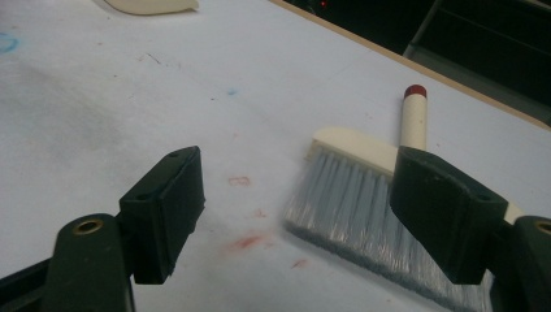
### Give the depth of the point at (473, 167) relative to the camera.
26.7 centimetres

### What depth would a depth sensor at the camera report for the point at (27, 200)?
14.7 centimetres

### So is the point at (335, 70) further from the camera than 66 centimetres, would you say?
no

